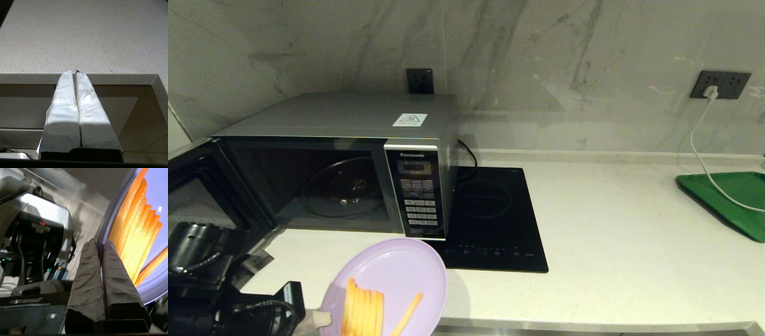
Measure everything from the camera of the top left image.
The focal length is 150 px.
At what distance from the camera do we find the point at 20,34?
0.37 metres

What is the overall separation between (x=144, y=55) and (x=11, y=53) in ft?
0.94

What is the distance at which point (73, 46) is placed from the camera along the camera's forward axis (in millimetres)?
341

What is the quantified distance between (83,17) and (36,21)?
0.13 metres

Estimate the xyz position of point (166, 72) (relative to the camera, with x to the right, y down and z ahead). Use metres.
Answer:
(0.150, -0.021, 0.305)

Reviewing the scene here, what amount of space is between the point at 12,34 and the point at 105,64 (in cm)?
25.0

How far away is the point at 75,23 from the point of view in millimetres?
400

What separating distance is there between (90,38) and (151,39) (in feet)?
0.44

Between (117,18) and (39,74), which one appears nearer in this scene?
(39,74)

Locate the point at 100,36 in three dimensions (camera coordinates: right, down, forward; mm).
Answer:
(37, -113, 366)

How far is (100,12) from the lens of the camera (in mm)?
445

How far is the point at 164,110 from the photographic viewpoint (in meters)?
0.29

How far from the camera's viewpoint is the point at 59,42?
349 millimetres

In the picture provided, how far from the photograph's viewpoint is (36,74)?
0.970 feet

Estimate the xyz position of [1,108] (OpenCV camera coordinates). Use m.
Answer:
(-0.243, 0.072, 0.410)

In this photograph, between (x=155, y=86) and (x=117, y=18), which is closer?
(x=155, y=86)

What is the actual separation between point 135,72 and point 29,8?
0.37 metres

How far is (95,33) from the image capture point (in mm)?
372

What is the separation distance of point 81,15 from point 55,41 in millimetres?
132

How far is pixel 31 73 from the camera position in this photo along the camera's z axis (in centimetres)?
29.3
